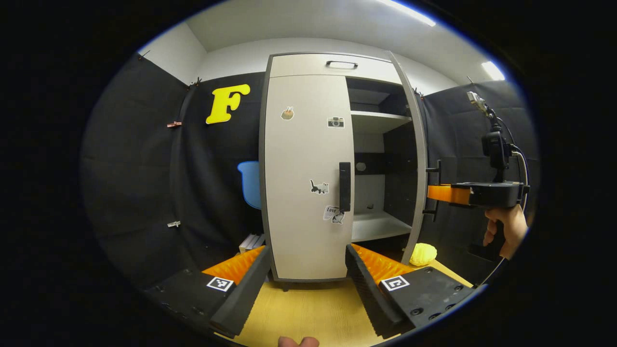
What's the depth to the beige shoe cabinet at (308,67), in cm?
41.8 centimetres

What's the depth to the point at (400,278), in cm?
6.3 centimetres

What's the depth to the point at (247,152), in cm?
81.4 centimetres

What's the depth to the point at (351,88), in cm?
53.6 centimetres

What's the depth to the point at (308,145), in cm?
43.4 centimetres

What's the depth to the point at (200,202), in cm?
77.3 centimetres

